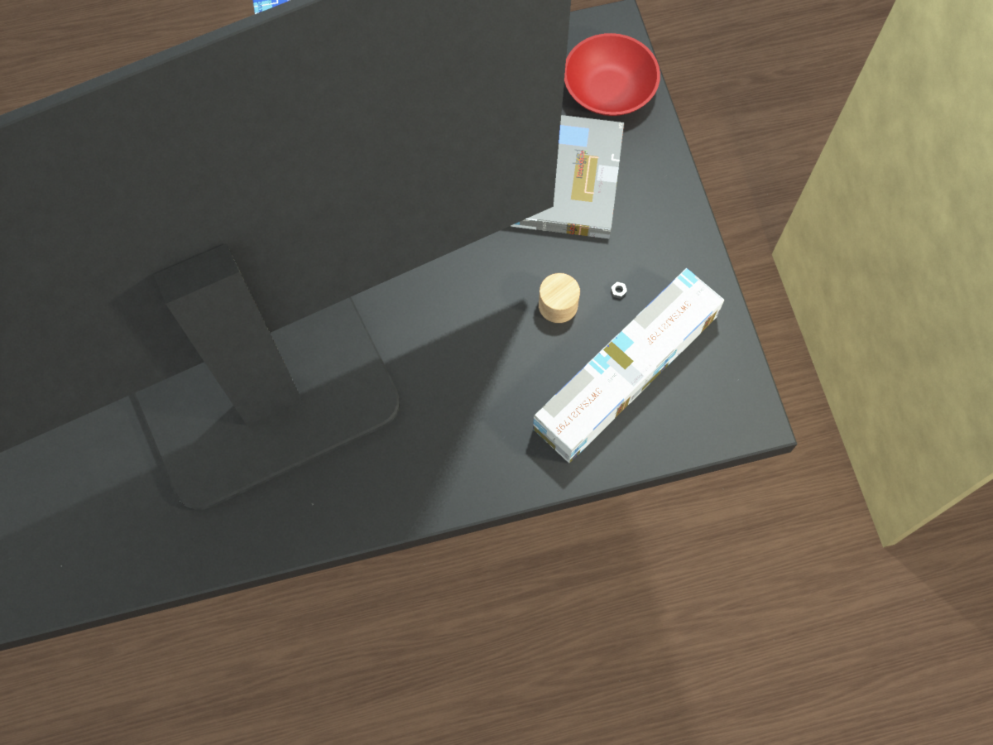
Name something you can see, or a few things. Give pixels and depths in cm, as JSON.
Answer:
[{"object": "cylinder", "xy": [558, 297], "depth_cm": 106.5}, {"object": "monitor", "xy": [274, 189], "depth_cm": 78.0}]

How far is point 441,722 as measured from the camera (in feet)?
5.670

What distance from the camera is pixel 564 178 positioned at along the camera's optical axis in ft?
3.688

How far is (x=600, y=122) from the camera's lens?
114.6 cm

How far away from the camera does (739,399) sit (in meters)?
1.062

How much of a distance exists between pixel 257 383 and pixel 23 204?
13.05 inches

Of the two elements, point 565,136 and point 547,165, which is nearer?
point 547,165

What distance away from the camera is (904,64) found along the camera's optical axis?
1.391 m

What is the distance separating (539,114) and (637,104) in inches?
12.97

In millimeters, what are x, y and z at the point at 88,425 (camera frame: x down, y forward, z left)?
(49, 1056, 377)

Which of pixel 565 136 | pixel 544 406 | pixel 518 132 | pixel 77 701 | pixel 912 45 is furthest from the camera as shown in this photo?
pixel 77 701

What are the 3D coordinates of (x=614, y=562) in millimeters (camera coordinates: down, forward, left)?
(301, 1813, -187)

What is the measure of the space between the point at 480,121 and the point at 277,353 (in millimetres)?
264

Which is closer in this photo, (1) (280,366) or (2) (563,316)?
(1) (280,366)

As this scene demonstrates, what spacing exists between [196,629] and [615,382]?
1025mm

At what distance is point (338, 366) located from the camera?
3.493 feet

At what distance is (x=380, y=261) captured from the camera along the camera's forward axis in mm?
944

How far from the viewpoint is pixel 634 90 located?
1178mm
